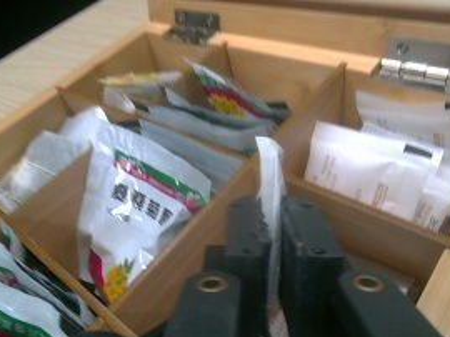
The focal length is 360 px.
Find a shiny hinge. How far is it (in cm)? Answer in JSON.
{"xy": [432, 65], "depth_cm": 14.7}
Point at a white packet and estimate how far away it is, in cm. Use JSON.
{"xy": [374, 169], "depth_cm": 14.2}
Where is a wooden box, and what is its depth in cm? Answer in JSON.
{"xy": [300, 50], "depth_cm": 17.6}
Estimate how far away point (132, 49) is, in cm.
22.8
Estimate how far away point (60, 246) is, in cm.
16.1
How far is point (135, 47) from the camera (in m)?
0.230
